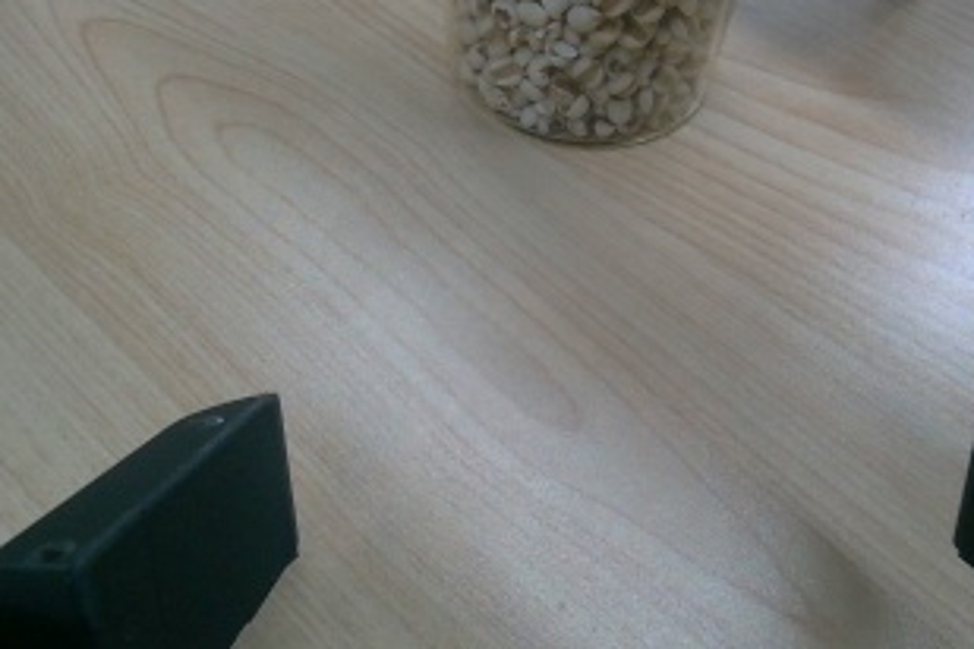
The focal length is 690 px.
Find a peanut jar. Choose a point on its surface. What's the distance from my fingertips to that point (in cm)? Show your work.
Where the fingertips would meet: at (621, 411), depth ~ 11.2 cm
Peanut jar: at (594, 55), depth ~ 13.9 cm
Forward = object depth - fingertip depth = 13.9 - 11.2 = 2.7 cm
Right of the fingertips ~ -0.3 cm
Down from the fingertips ~ -7.1 cm
Total distance = sqrt(forward**2 + right**2 + down**2) = sqrt(2.7**2 + (-0.3)**2 + (-7.1)**2) = 7.6 cm
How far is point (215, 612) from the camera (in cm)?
6.9
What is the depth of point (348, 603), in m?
0.102
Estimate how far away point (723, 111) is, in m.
0.169
